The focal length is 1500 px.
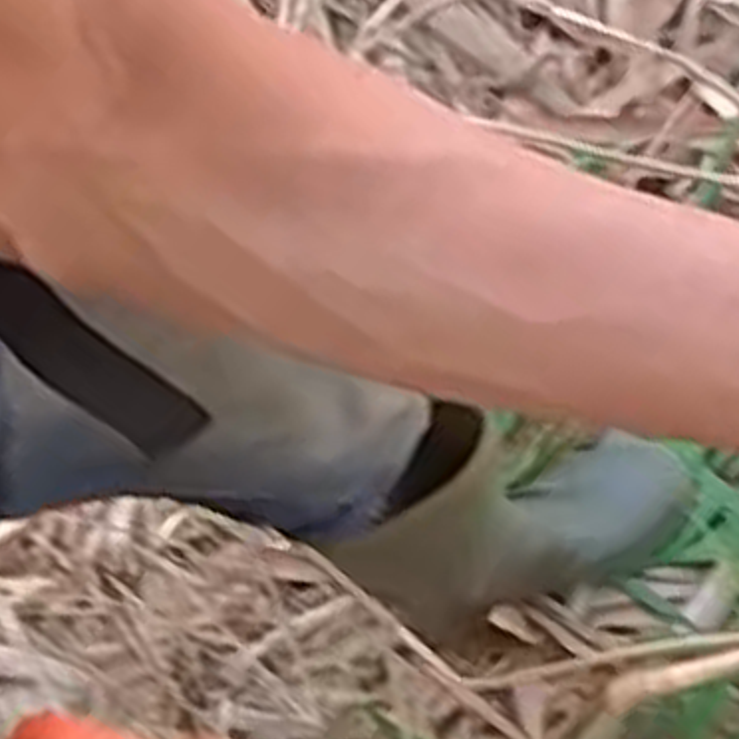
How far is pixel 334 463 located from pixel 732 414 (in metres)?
0.390

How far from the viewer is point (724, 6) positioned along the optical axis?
1343 millimetres

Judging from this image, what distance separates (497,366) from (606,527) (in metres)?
0.810

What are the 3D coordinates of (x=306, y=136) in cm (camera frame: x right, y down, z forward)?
(-1.4, -5.2, 34.1)

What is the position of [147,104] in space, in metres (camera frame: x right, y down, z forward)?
(-0.048, -0.057, 0.336)

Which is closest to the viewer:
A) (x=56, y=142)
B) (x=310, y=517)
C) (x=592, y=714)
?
(x=56, y=142)

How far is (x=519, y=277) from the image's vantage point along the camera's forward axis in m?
0.346

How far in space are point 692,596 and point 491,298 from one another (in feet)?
2.867

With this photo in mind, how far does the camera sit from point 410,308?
1.138ft

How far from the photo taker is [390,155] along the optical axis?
0.341 m

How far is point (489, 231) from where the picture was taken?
0.344 m

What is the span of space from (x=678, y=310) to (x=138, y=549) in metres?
0.894

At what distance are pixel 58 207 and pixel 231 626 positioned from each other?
0.873 m

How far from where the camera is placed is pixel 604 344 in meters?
0.352

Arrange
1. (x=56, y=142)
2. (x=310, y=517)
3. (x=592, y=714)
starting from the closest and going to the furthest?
1. (x=56, y=142)
2. (x=310, y=517)
3. (x=592, y=714)

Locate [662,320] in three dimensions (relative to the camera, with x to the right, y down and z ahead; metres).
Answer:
(0.069, -0.012, 0.352)

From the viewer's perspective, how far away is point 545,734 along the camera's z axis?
112.6 cm

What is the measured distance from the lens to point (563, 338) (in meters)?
0.350

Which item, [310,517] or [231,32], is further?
[310,517]

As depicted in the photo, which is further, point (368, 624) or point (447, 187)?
point (368, 624)

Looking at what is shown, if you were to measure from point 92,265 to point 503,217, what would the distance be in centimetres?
9.4

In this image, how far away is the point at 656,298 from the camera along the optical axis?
13.77 inches

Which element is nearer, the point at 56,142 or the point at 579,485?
the point at 56,142
